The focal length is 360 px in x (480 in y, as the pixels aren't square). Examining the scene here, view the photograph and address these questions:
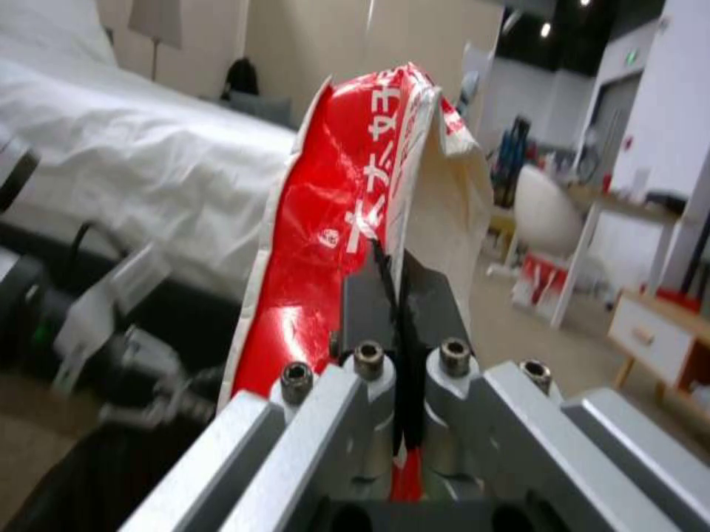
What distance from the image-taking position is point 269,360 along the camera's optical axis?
0.148 metres

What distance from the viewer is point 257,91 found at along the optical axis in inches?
158.87

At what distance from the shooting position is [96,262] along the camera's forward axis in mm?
672

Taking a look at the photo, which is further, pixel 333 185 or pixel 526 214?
pixel 526 214

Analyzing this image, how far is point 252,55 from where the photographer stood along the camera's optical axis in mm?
3993

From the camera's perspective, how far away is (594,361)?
2077mm

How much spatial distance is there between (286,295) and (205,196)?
0.568 meters

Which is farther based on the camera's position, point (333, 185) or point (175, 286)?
point (175, 286)

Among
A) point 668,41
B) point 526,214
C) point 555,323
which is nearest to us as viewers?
point 555,323

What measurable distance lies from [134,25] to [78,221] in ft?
7.086

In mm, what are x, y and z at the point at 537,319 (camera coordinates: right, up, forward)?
(1246, -276, 2484)

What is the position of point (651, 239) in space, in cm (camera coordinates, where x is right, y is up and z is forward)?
(268.0, 18.6, 327.1)

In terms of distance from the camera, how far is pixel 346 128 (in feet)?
0.574

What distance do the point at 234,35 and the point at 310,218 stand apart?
4.353 metres

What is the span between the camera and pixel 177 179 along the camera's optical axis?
65.6 centimetres

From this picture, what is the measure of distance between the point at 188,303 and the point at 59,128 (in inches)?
13.14

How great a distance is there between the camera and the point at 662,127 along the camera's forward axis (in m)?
3.698

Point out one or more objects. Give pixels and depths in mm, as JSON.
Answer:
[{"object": "wrapper", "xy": [347, 214], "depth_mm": 159}]
